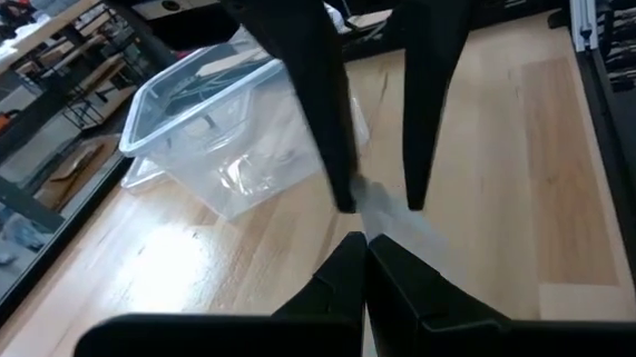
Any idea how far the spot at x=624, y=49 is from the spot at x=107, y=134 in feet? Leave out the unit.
8.1
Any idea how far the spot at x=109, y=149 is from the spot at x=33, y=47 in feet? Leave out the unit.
2.0
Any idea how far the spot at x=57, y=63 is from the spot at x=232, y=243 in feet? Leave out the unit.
9.0
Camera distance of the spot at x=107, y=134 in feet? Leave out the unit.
7.4
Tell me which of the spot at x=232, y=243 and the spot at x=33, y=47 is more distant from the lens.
spot at x=33, y=47
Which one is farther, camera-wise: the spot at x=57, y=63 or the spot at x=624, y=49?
spot at x=57, y=63
